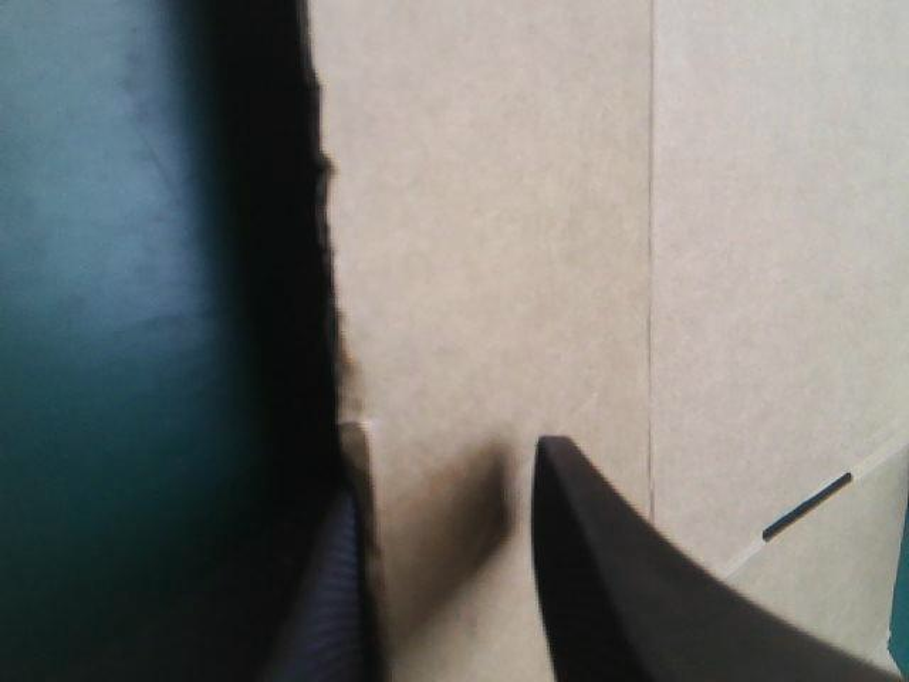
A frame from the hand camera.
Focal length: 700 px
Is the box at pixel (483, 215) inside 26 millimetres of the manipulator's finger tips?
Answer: No
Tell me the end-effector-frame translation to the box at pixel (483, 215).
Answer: 5 millimetres to the right, 43 millimetres up, 21 millimetres forward
